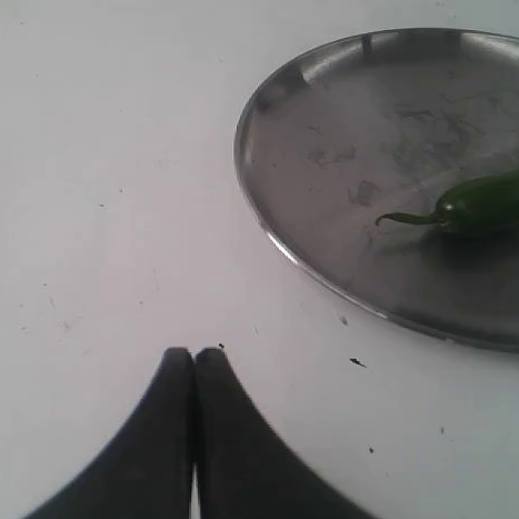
1. Please give the horizontal and the vertical move that line up the jaws with the plate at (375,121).
right 11.6 cm, then up 2.1 cm
2. Is the green vegetable to the gripper's left or to its right?
right
3. Give the along-axis distance from the fingertip plane to the green vegetable.
15.2 cm
